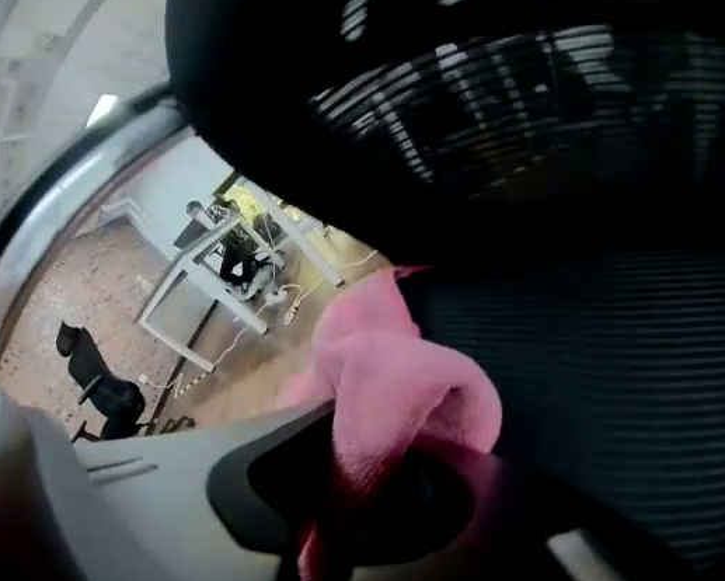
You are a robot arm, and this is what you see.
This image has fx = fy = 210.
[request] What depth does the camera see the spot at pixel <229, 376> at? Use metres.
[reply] It's roughly 1.210 m from the lens.
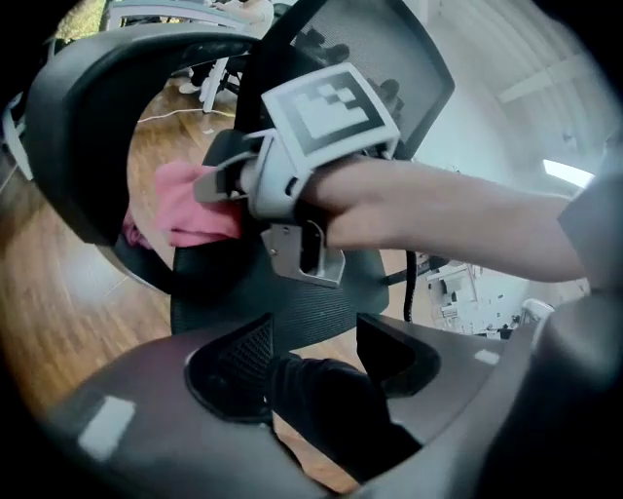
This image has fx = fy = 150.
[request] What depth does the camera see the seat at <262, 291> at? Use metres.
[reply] It's roughly 0.194 m from the lens.
